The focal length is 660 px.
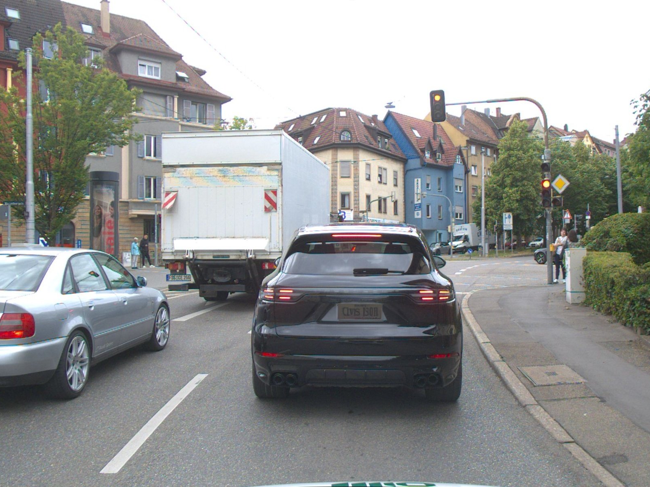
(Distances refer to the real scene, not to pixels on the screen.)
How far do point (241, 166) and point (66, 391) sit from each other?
25.6ft

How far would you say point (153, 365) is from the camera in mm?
8025

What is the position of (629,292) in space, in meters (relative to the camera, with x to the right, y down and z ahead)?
(4.19, 0.65, 8.87)

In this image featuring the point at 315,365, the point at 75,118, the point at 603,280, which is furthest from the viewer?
the point at 75,118

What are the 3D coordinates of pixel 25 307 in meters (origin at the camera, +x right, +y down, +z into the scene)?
(-2.53, 0.52, 5.64)

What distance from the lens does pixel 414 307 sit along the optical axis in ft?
18.3

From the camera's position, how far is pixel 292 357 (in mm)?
5576

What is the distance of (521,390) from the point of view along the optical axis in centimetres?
659

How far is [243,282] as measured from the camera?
51.2ft

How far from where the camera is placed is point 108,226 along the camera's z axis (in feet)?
112

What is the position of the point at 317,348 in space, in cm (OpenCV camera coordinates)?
(-7, 85, 561)

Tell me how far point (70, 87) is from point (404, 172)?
176ft

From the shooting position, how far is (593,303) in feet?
40.0

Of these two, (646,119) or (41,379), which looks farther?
(646,119)

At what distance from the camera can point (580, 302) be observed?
12740 mm

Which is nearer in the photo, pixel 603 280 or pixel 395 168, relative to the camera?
pixel 603 280

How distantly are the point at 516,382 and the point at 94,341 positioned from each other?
4245 mm

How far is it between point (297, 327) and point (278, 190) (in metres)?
7.75

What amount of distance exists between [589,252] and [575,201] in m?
60.2

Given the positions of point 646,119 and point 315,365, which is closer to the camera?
point 315,365

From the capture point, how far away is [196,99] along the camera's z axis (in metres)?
57.3

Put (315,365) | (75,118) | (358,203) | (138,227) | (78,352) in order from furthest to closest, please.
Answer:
(358,203), (138,227), (75,118), (78,352), (315,365)

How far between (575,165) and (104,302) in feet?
230
